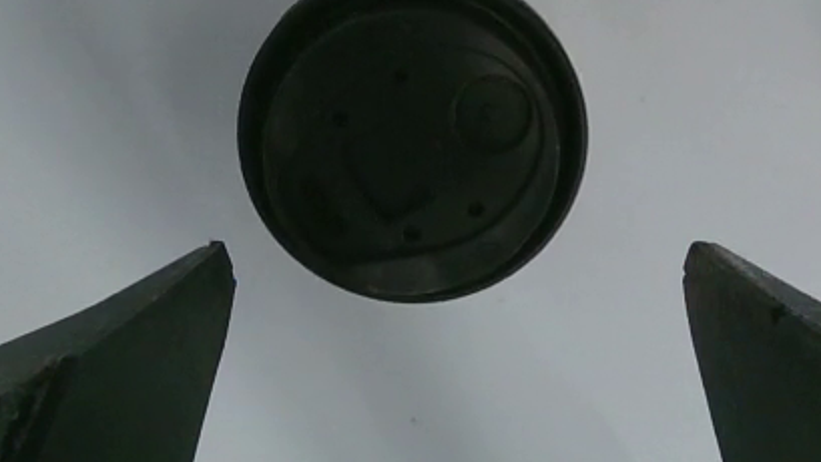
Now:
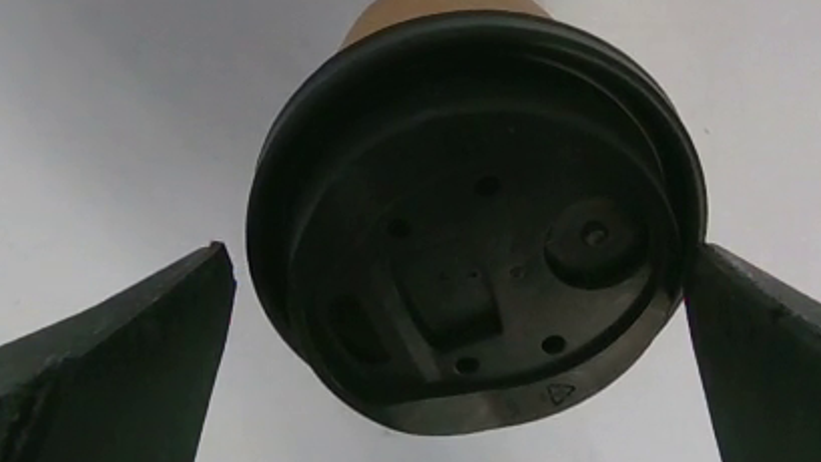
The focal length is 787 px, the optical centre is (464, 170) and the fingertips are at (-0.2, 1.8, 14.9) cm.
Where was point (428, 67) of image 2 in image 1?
out of view
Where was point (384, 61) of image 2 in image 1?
[319, 0]
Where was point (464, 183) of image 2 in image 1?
[382, 75]
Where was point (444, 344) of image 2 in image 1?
[391, 215]
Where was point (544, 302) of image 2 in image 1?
[463, 173]
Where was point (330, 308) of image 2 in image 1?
[299, 189]
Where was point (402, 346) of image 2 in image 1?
[359, 219]
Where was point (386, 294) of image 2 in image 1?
[339, 175]
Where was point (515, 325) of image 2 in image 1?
[443, 194]
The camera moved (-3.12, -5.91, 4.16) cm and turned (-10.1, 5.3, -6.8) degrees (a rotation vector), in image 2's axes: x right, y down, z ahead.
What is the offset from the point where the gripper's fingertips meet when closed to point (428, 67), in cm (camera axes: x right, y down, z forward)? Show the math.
Same point in image 1: out of view, so can't triangulate
Depth ≈ 13.3 cm
Right of the camera = (x - centre x) × depth / focal length = (428 - 464) × 13.3 / 787 = -0.6 cm
Down from the camera = (y - centre y) × depth / focal length = (67 - 170) × 13.3 / 787 = -1.7 cm
From the fingertips = (right, down, depth) - fingertips = (-0.6, -1.7, 13.3) - (-0.2, 1.8, 14.9) = (-0.4, -3.5, -1.6) cm
Between the fingers? no
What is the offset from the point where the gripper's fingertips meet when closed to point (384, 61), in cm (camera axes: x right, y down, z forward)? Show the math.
Same point in image 1: (319, 0)
Lens distortion: small
Without the rotation = (319, 0) rotated by (10.1, -5.3, 6.8) degrees = (263, -180)
Parallax in y = -180 - 61 = -241 px
Pixels from centre = -180 - 170 = -350 px
Depth = (focal length × move down - pixels from centre × move ahead) / parallax = (787 × (-5.91) - (-350) × 4.16) / (-241) = (-4651.17 - (-1456)) / (-241) = -3195.17 / (-241) = 13.3 cm
Right of the camera = (x - centre x) × depth / focal length = (384 - 464) × 13.3 / 787 = -1.4 cm
Down from the camera = (y - centre y) × depth / focal length = (61 - 170) × 13.3 / 787 = -1.8 cm
From the fingertips = (right, down, depth) - fingertips = (-1.4, -1.8, 13.3) - (-0.2, 1.8, 14.9) = (-1.2, -3.6, -1.6) cm
Between the fingers? no
